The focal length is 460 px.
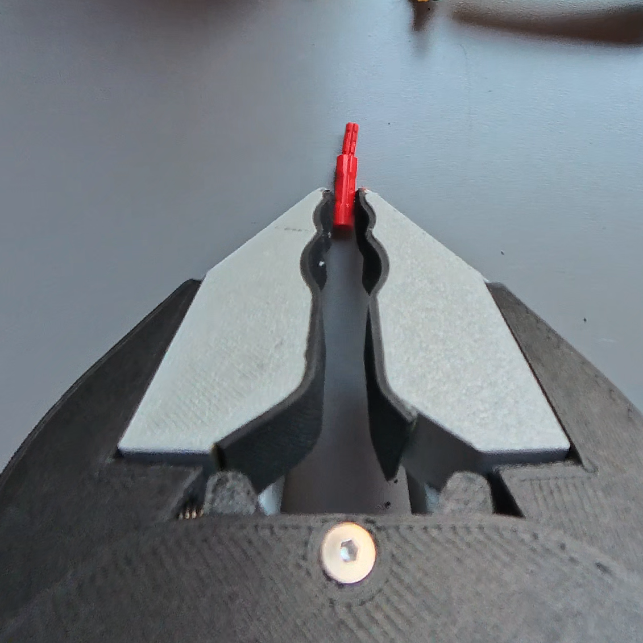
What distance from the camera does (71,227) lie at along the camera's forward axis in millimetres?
152

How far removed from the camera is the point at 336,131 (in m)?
0.150

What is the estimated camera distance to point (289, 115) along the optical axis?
0.151 metres

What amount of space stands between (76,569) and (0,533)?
0.011 m

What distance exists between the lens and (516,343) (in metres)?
0.082

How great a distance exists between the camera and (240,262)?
0.101 meters

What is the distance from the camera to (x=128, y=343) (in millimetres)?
85

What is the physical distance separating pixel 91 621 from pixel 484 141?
155mm

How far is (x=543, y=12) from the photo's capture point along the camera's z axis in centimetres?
14.9

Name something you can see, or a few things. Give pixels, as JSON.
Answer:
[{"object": "red pin", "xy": [345, 186]}]

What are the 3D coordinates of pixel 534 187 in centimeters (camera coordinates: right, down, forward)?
(7.3, -4.8, 14.7)

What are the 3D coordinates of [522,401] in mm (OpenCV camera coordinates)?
(32, 11, 73)

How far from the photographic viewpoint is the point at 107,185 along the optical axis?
152 mm
